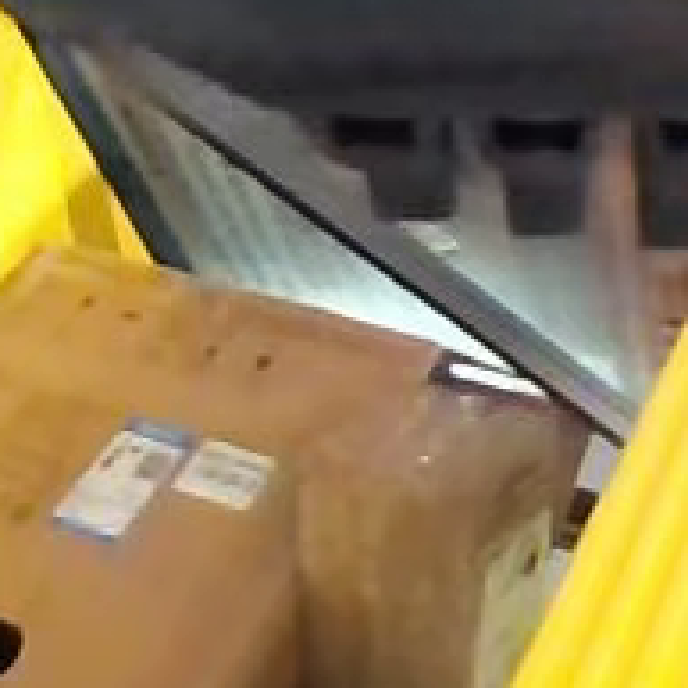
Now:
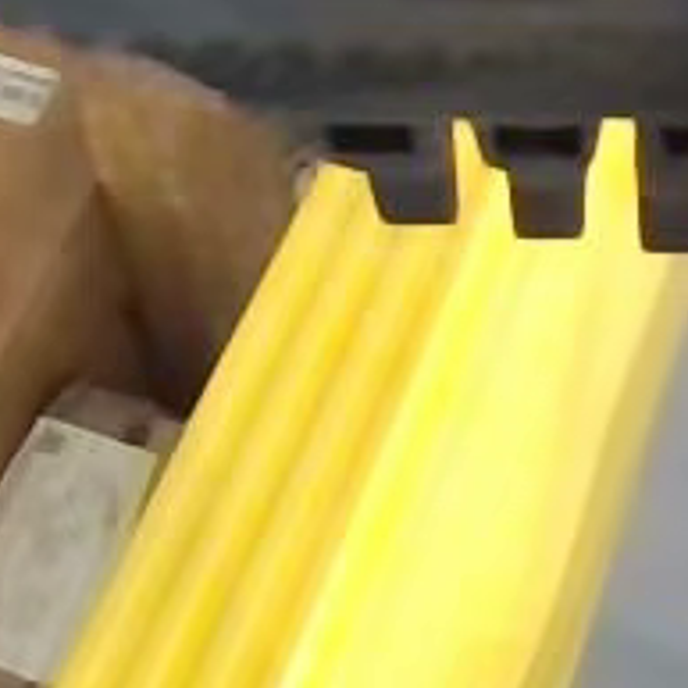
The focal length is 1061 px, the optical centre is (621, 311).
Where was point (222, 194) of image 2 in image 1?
[415, 586]
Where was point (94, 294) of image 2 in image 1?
[274, 683]
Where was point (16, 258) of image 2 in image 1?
[211, 643]
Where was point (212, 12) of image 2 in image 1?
on the gripper
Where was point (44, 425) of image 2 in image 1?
out of view
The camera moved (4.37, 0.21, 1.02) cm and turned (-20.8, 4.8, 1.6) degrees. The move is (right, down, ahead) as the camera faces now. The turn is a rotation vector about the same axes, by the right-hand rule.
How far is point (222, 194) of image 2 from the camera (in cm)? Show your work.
In image 1: (415, 586)
Lens distortion: small
With the camera's turn undone = (415, 586) rotated by (20.8, -4.8, -1.6) degrees = (330, 203)
Disparity in x = 330 - 222 = 108 px
Pixels from centre = 330 - 621 = -291 px
Depth = (focal length * move right - pixels from centre * move ahead) / disparity = (1061 * 4.37 - (-291) * 1.02) / 108 = (4636.57 - (-296.82)) / 108 = 4933.39 / 108 = 45.7 cm
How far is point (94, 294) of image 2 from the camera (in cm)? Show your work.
In image 1: (274, 683)
Lens distortion: small
With the camera's turn undone = (274, 683) rotated by (20.8, -4.8, -1.6) degrees = (201, 299)
Disparity in x = 201 - 94 = 107 px
Pixels from centre = 201 - 621 = -420 px
Depth = (focal length * move right - pixels from centre * move ahead) / disparity = (1061 * 4.37 - (-420) * 1.02) / 107 = (4636.57 - (-428.4)) / 107 = 5064.97 / 107 = 47.3 cm
